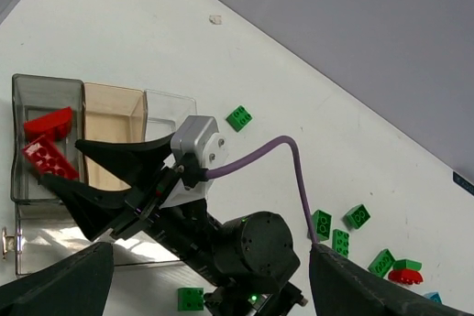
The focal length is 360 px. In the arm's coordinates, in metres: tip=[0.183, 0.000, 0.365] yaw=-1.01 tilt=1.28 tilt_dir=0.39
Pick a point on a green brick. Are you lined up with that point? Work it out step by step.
Green brick: pixel (189, 296)
Going straight down, the gripper lands at: (80, 310)
Error right in the picture ~ 0.138 m
Error up in the picture ~ 0.023 m
Picture right, in the arm's axes = (cos(yaw), sin(yaw)) = (cos(-1.01), sin(-1.01)) = (0.532, -0.847)
Picture up, in the arm's axes = (-sin(yaw), cos(yaw)) = (0.847, 0.532)
Move = error right * picture right + error up * picture up = 0.138 * (0.532, -0.847) + 0.023 * (0.847, 0.532) = (0.093, -0.105) m
Target = tip + move = (0.183, 0.000) + (0.093, -0.105) = (0.276, -0.105) m
Length of the move = sqrt(0.093**2 + (-0.105)**2) = 0.140 m
Lined up (within 0.02 m)? 0.140 >= 0.02, so no
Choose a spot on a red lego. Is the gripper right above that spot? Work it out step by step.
Red lego: pixel (55, 125)
Going straight down, the gripper lands at: (80, 310)
Error right in the picture ~ -0.065 m
Error up in the picture ~ 0.224 m
Picture right, in the arm's axes = (cos(yaw), sin(yaw)) = (cos(-1.01), sin(-1.01)) = (0.532, -0.847)
Picture up, in the arm's axes = (-sin(yaw), cos(yaw)) = (0.847, 0.532)
Move = error right * picture right + error up * picture up = -0.065 * (0.532, -0.847) + 0.224 * (0.847, 0.532) = (0.155, 0.174) m
Target = tip + move = (0.183, 0.000) + (0.155, 0.174) = (0.338, 0.174) m
Length of the move = sqrt(0.155**2 + 0.174**2) = 0.233 m
Lined up (within 0.02 m)? 0.233 >= 0.02, so no
